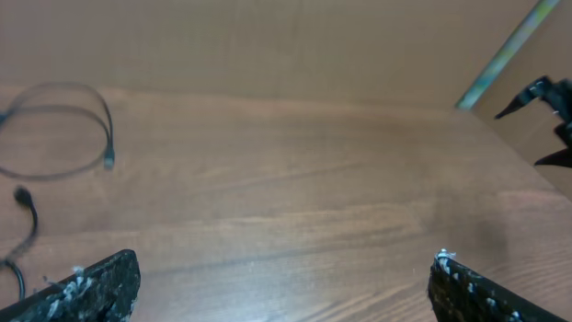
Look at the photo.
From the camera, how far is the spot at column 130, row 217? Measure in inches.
Approximately 18.2 inches.

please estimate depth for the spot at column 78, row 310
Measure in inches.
2.7 inches.

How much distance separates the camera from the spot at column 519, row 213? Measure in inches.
The camera is 28.2 inches from the spot at column 519, row 213.

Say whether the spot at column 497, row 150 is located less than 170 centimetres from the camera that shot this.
yep

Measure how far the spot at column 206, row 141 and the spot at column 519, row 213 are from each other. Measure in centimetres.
Just about 76.0 centimetres.

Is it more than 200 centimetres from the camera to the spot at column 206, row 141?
nope

